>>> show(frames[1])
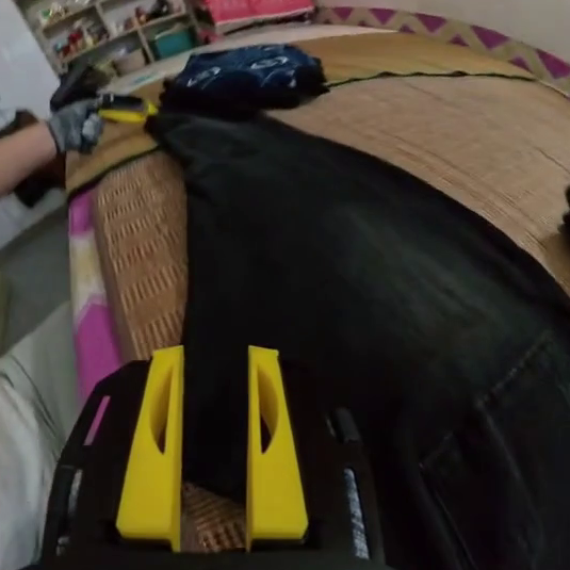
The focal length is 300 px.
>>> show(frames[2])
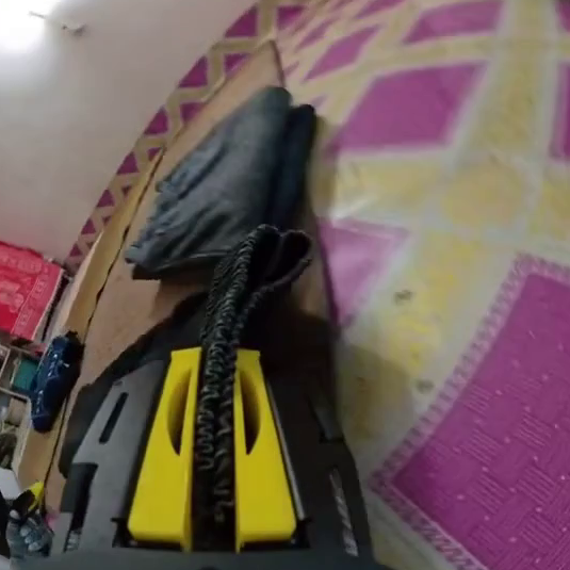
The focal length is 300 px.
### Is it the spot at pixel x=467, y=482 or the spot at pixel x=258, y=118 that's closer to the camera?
The spot at pixel x=467, y=482

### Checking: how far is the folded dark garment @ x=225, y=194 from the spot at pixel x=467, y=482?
Approximately 33.7 cm

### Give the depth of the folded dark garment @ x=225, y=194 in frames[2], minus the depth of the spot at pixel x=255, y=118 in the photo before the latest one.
-18.4 cm

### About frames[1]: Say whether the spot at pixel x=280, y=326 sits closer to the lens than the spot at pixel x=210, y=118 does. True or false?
True

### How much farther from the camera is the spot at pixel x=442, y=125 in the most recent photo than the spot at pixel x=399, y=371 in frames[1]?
6.7 cm

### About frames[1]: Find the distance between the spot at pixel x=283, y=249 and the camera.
Approximately 28.5 cm

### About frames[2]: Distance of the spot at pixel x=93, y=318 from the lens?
Approximately 90.1 cm

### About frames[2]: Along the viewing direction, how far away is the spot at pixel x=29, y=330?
Approximately 206.5 cm

